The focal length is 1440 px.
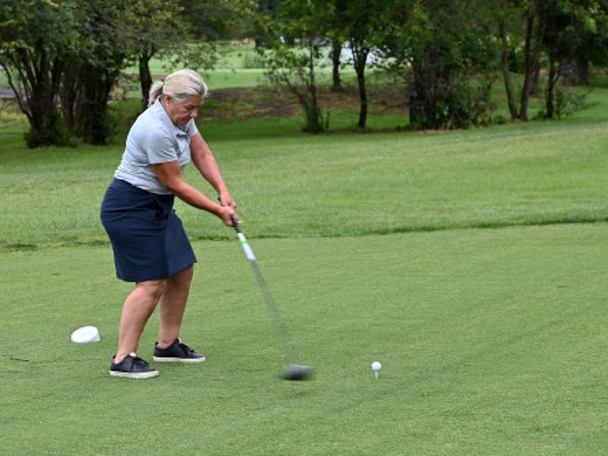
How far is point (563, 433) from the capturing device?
6.35 m

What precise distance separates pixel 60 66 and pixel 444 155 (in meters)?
12.9

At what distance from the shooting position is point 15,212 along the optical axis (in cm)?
1913

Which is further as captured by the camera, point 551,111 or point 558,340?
point 551,111

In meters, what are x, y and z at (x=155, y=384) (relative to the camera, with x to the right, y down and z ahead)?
(-0.79, 0.83, 7.70)

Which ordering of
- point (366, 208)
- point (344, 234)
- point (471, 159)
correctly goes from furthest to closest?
point (471, 159) > point (366, 208) > point (344, 234)

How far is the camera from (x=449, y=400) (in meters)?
7.04

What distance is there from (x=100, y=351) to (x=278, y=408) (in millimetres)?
2026

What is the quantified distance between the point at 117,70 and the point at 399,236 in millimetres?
21444

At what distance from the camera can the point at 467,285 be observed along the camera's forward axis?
11052 mm

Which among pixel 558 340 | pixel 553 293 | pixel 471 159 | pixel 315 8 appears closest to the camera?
pixel 558 340

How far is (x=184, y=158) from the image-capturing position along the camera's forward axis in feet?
26.4

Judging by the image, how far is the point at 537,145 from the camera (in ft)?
97.4

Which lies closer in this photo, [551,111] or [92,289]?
[92,289]

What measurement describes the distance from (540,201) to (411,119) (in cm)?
2219

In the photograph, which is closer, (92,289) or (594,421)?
(594,421)

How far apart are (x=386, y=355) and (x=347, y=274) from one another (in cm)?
373

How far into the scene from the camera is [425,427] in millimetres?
6498

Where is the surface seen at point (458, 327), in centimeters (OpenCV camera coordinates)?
(97, 63, 914)

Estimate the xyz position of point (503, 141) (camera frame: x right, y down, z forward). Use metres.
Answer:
(4.38, -1.90, 31.78)

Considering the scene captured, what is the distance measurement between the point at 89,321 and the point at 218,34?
1180 inches

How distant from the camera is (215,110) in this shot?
5041 cm

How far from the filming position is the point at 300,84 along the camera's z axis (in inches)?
1753
